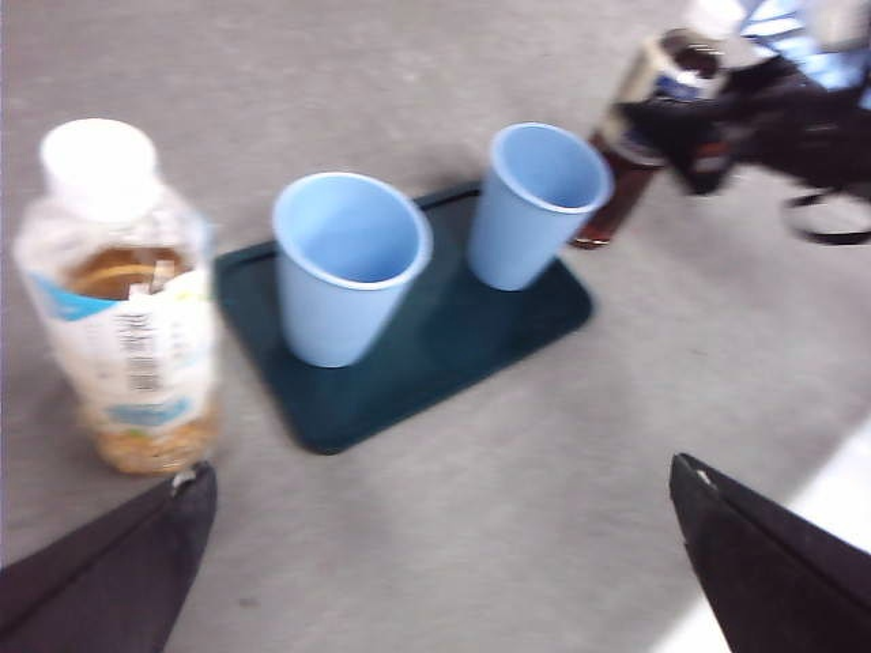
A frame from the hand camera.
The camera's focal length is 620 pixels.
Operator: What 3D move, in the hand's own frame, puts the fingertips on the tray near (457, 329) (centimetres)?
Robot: Right by 0.8 centimetres, down by 9.0 centimetres and forward by 32.2 centimetres
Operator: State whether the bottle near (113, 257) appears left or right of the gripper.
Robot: Left
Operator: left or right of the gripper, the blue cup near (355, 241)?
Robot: Left
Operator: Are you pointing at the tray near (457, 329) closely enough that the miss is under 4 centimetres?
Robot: No
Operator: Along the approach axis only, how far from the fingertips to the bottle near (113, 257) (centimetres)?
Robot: 10.3 centimetres
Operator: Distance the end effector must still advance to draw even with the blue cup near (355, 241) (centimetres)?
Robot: 28.0 centimetres
